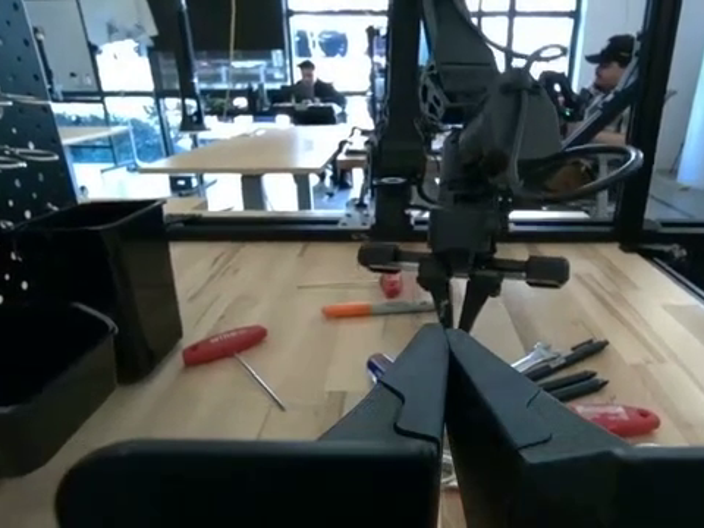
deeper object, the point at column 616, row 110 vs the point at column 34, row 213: the point at column 616, row 110
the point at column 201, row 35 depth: 3924 mm
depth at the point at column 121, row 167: 4366 mm
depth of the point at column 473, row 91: 437 mm
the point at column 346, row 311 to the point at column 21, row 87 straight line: 354 mm
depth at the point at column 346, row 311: 524 mm
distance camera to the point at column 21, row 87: 432 mm
